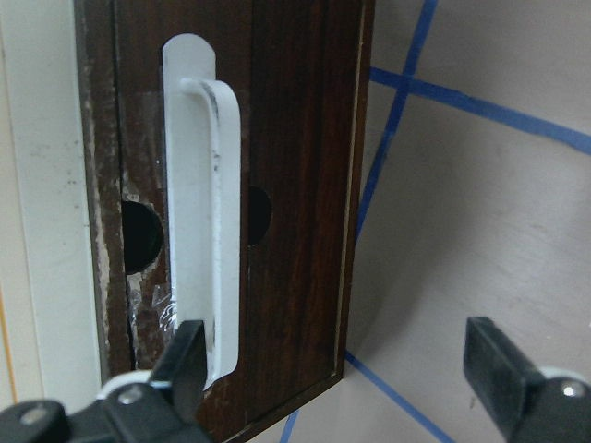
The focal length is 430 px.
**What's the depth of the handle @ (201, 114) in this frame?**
roughly 21.5 cm

